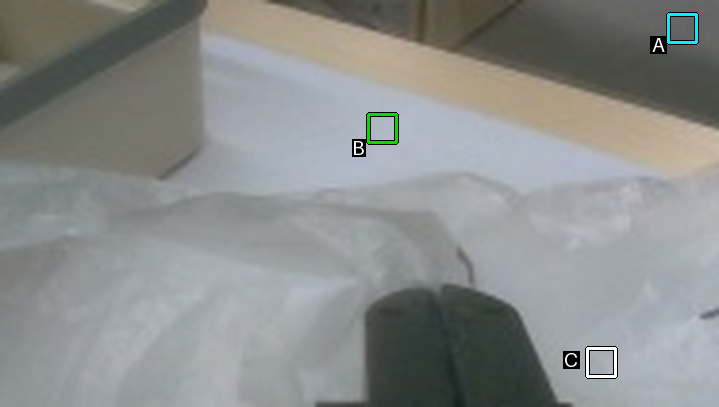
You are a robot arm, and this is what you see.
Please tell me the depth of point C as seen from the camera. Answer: 0.31 meters
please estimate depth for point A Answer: 2.24 meters
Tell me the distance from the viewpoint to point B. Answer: 0.46 meters
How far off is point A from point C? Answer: 2.14 meters
